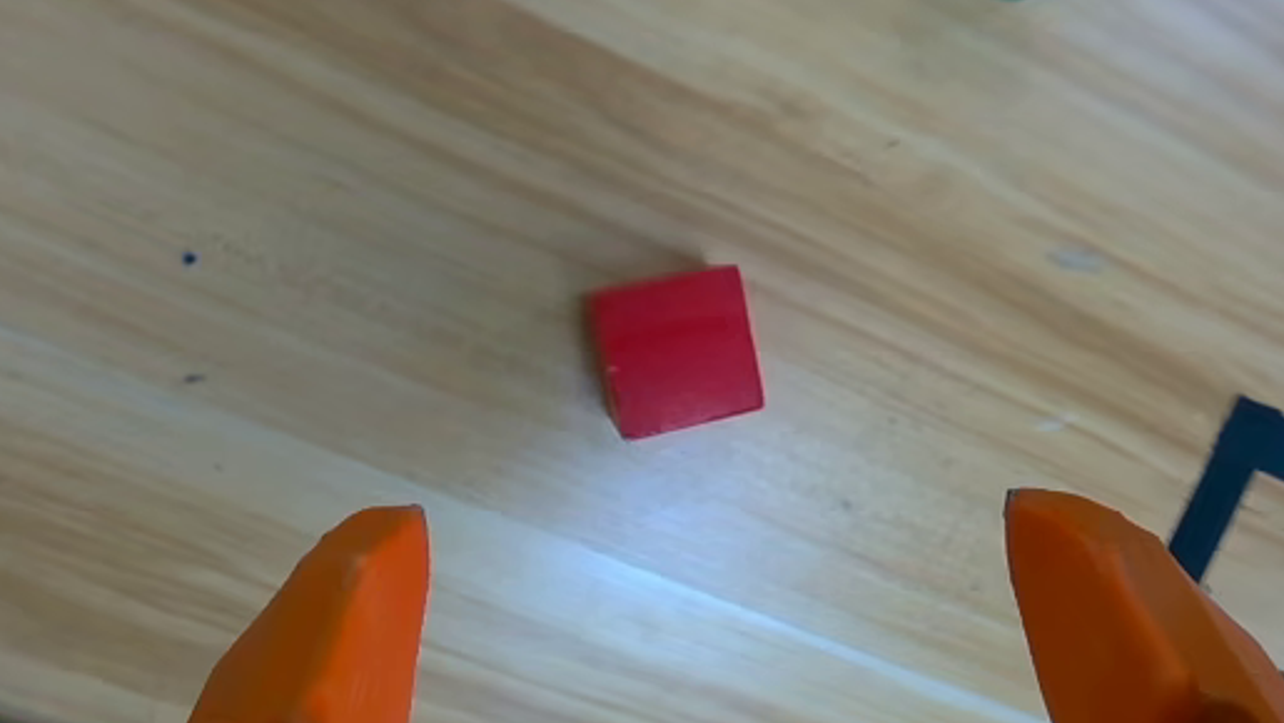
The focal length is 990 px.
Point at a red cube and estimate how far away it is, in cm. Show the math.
Pixel: (674, 340)
Edges: (603, 368), (751, 336)
Apparent span = sqrt((751 - 603)**2 + (368 - 336)**2) = 151 px
Actual span ~ 4.1 cm
Distance from the camera = focal length * actual span / apparent span = 990 * 4.1 / 151 = 26.9 cm
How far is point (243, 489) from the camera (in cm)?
29.0
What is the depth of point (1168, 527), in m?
0.338
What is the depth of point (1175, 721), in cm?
9.9
